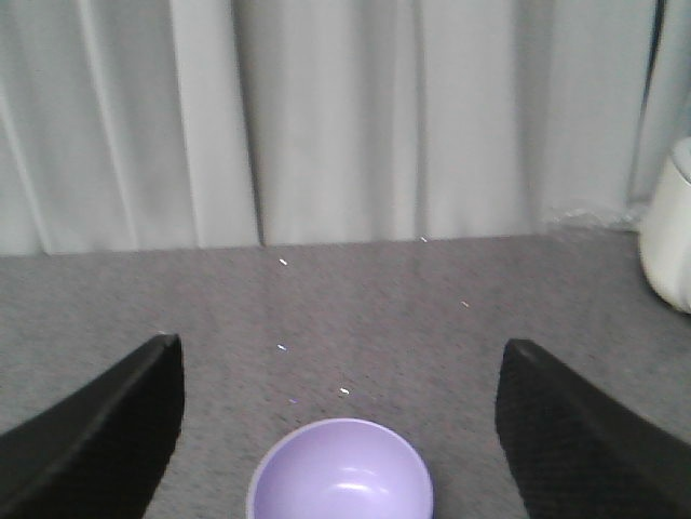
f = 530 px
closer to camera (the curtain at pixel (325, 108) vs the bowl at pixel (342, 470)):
The bowl
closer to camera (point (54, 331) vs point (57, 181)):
Point (54, 331)
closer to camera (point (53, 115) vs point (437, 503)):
Point (437, 503)
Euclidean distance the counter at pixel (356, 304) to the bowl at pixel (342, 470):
25.6 cm
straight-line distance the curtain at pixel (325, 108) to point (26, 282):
47.5 cm
